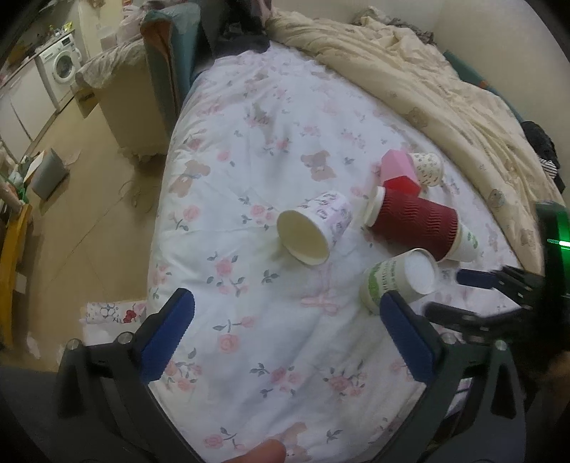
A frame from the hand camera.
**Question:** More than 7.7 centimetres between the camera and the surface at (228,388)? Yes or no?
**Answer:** Yes.

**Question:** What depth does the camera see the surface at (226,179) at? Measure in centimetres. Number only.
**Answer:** 28.2

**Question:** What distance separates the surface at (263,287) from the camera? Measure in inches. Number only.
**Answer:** 9.2

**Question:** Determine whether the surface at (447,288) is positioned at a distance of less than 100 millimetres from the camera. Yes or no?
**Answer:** No.

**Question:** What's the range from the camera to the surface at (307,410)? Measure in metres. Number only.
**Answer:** 0.172

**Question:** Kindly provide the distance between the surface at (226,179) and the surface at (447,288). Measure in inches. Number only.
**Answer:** 14.8

